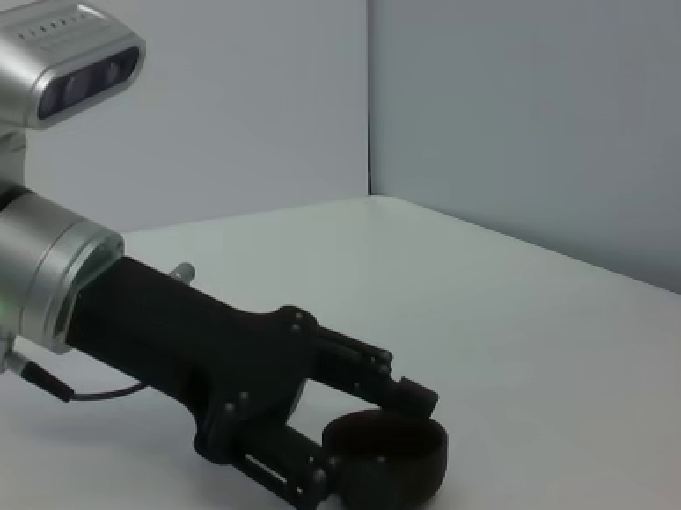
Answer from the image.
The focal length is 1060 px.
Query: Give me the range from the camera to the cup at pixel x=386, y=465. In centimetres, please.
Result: Approx. 41.4 cm
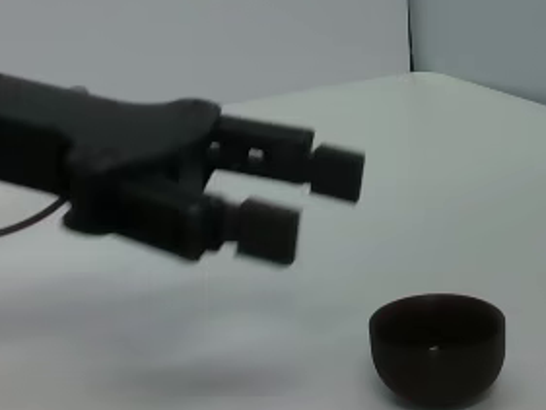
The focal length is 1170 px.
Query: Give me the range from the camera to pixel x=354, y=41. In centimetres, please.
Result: Approx. 93.9 cm
